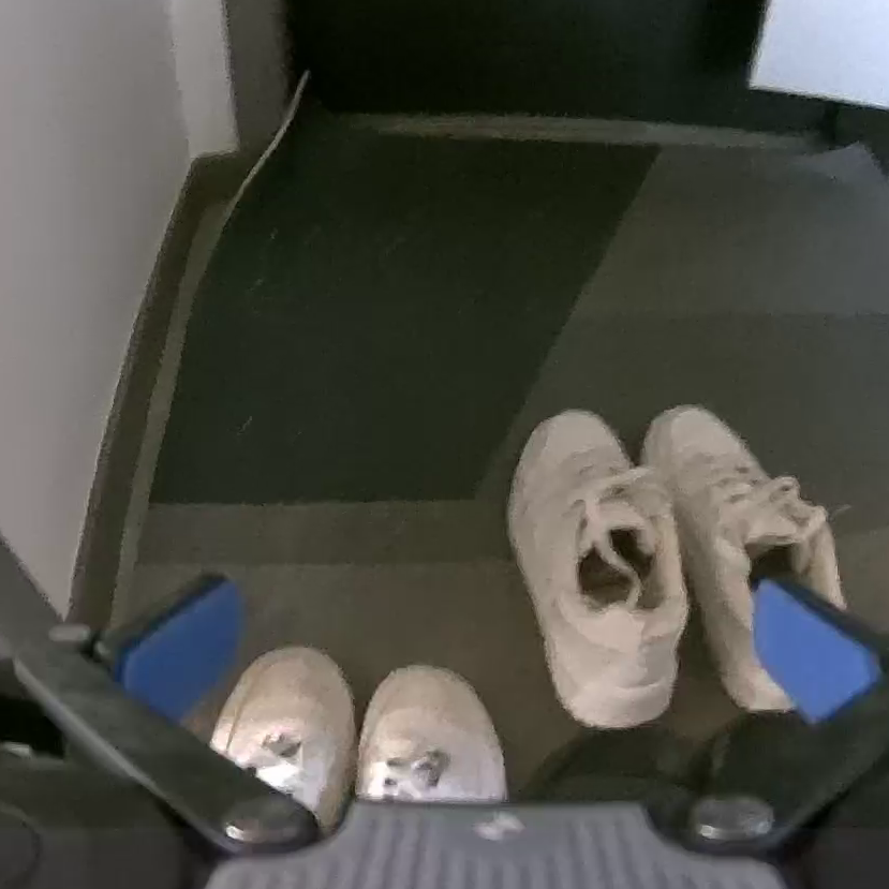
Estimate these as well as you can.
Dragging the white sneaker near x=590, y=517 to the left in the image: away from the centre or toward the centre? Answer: toward the centre
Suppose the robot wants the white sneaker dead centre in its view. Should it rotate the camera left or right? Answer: right
